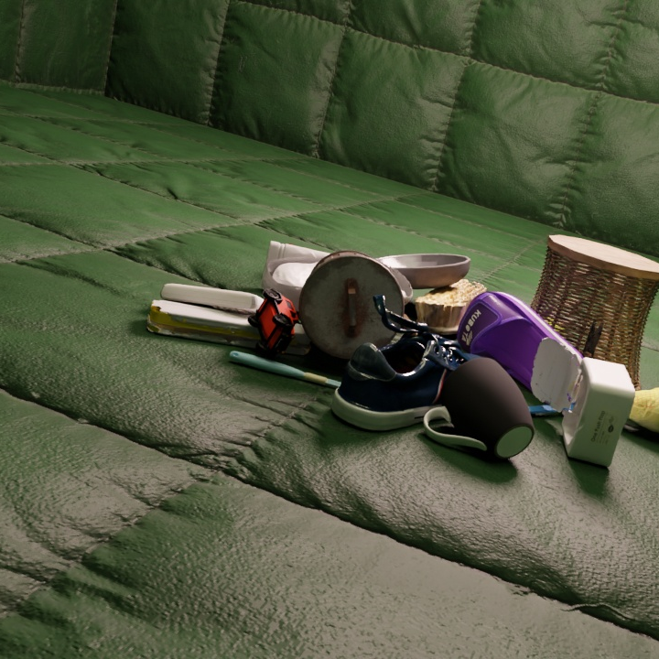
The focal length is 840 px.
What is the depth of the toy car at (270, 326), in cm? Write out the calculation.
Edges: (289, 299), (261, 350)
True size parallel to the image plane ≈ 7.3 cm
Size in the image = sqrt((289 - 261)^2 + (350 - 299)^2) = 58 px
Depth = focal length * true size / size in the image = 840 * 7.3 / 58 = 105.7 cm
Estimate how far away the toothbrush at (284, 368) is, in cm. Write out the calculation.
Edges: (228, 354), (339, 385)
True size parallel to the image plane ≈ 13.9 cm
Size in the image = sqrt((339 - 228)^2 + (385 - 354)^2) = 115 px
Depth = focal length * true size / size in the image = 840 * 13.9 / 115 = 101.5 cm
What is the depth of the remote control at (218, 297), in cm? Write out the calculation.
Edges: (162, 288), (259, 305)
True size parallel to the image plane ≈ 13.3 cm
Size in the image = sqrt((259 - 162)^2 + (305 - 288)^2) = 98 px
Depth = focal length * true size / size in the image = 840 * 13.3 / 98 = 114.0 cm
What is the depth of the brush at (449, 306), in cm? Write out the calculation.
Edges: (468, 279), (432, 330)
True size parallel to the image plane ≈ 10.8 cm
Size in the image = sqrt((468 - 432)^2 + (330 - 279)^2) = 62 px
Depth = focal length * true size / size in the image = 840 * 10.8 / 62 = 146.3 cm
